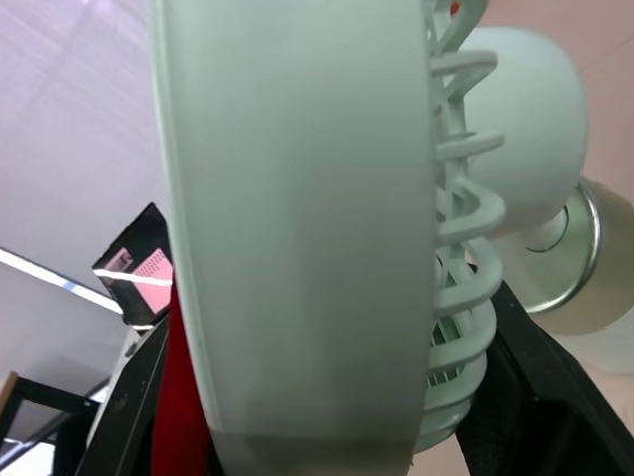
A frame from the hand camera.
**Question:** What's the range from the camera to the point at (627, 309) (meters)? Digits only.
**Answer:** 0.154

**Question:** Find the distance between the point at (25, 122) and the point at (455, 38). Give it in meters. Digits only.
**Answer:** 1.028

**Question:** So how far away from us is the point at (210, 450) in this picture (meters)? Digits only.
**Answer:** 0.060

**Question:** Which object has the greater depth, the point at (455, 38) or the point at (82, 124)?
**Answer:** point at (82, 124)

**Question:** How far would I have to move to get from the point at (82, 124) to the point at (34, 29) in a straight line (meters)? Digits only.
**Answer:** 0.182

**Question:** Work out how far the point at (25, 122) is from the camera's viewpoint. Give it in meters. Digits only.
**Answer:** 0.868

**Question:** Guess how far the point at (34, 29) is from the lens. Give it in meters. Digits only.
**Answer:** 0.757

